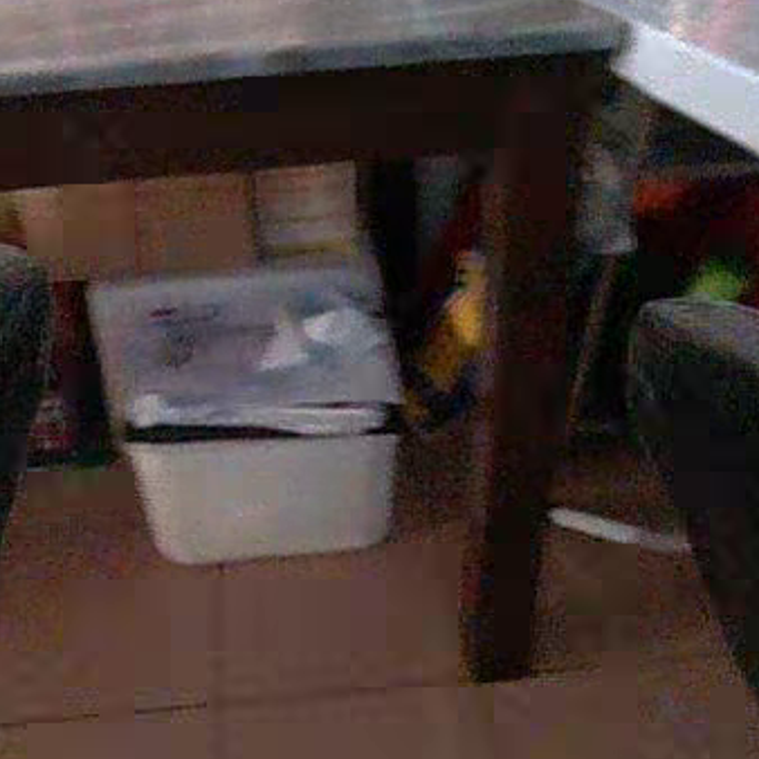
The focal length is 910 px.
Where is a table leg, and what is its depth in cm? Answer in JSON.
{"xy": [531, 198], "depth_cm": 69.5}
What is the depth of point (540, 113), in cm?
65.5
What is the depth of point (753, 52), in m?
0.536
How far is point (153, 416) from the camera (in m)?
1.011
